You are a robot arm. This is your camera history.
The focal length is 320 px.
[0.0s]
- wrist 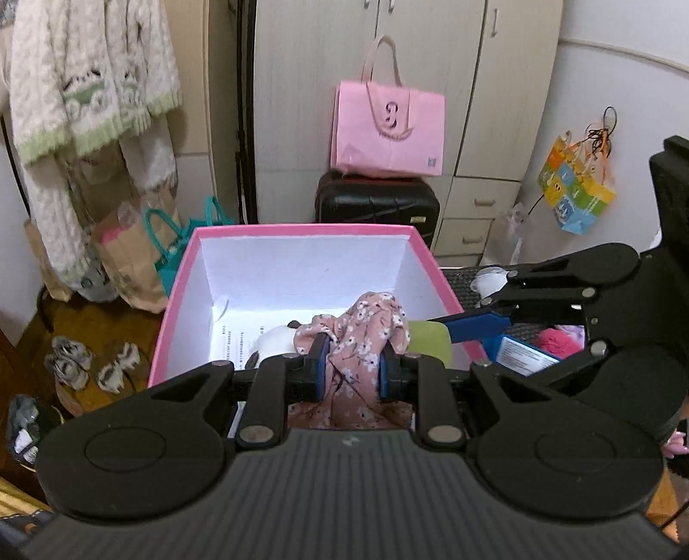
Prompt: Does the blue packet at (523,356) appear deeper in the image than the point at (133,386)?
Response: no

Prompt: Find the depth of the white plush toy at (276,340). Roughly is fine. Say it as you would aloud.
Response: twenty-three centimetres

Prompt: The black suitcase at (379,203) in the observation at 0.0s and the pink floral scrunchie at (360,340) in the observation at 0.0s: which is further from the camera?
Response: the black suitcase

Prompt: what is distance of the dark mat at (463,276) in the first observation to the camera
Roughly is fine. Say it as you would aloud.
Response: forty-three centimetres

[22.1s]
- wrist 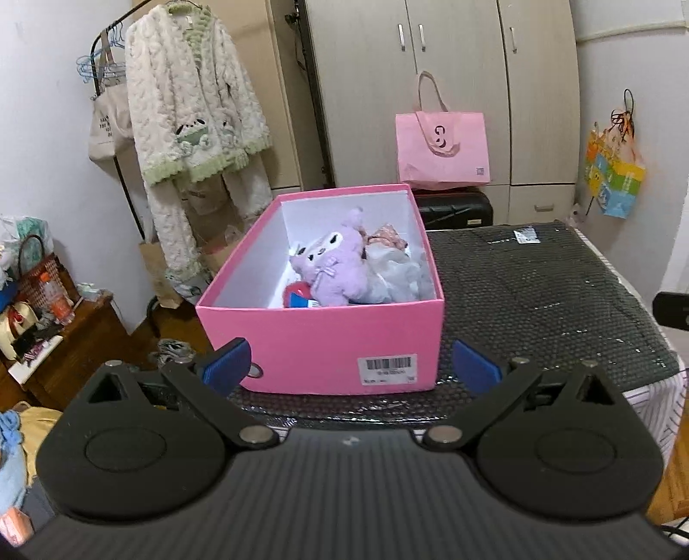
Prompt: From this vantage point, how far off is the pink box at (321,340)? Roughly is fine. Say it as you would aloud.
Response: twenty-five centimetres

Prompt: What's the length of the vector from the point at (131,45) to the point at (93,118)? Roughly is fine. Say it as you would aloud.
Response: fifty-six centimetres

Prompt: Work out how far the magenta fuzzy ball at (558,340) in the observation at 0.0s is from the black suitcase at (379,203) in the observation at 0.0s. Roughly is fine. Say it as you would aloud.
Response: sixty-five centimetres

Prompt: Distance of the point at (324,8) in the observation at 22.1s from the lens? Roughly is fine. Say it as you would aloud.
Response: eighty-seven centimetres

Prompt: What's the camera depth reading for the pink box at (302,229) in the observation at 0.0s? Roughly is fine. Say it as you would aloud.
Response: twenty-eight centimetres

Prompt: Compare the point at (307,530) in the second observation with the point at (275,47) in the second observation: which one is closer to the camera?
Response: the point at (307,530) in the second observation

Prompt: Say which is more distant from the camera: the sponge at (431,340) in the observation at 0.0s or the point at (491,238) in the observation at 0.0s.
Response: the point at (491,238) in the observation at 0.0s

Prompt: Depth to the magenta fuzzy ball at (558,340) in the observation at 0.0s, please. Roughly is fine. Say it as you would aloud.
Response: thirty centimetres

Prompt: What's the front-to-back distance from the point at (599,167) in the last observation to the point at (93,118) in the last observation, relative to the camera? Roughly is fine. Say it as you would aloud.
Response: fifteen centimetres

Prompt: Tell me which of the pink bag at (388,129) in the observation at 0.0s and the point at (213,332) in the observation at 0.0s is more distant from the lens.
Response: the pink bag at (388,129) in the observation at 0.0s

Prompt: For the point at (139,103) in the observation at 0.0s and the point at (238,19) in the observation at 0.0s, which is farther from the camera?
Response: the point at (238,19) in the observation at 0.0s

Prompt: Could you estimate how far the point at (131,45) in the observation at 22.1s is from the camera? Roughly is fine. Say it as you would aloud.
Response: sixty-one centimetres

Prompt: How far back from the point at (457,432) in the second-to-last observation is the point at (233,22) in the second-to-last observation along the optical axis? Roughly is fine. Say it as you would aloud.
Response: seventy-nine centimetres

